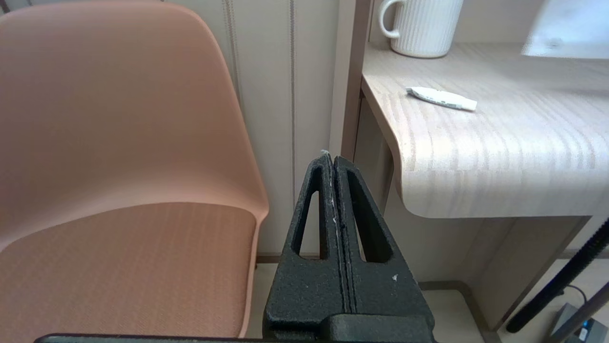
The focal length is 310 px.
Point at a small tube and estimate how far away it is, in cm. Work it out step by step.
Position in the image: (442, 98)
Edge pixels: (406, 89), (476, 107)
Apparent span = √((476 - 406)² + (107 - 89)²) = 72 px
Physical span ≈ 7.5 cm
Distance from the camera = focal length × physical span / apparent span = 310 × 7.5 / 72 = 32.3 cm
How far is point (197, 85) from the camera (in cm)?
55.6
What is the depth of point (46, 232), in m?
0.580
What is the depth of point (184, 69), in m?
0.548
